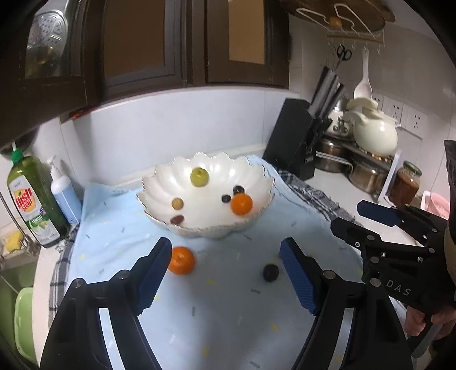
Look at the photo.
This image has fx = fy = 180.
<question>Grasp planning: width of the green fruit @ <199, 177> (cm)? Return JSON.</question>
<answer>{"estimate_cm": 4.8}</answer>
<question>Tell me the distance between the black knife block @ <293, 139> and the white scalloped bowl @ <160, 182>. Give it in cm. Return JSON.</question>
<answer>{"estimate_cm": 36.6}</answer>
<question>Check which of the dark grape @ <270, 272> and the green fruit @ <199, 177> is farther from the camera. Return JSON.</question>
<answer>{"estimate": "green fruit"}</answer>
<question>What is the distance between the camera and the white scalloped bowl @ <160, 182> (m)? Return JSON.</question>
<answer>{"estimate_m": 0.403}</answer>
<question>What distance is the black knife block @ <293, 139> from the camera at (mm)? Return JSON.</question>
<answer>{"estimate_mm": 436}</answer>
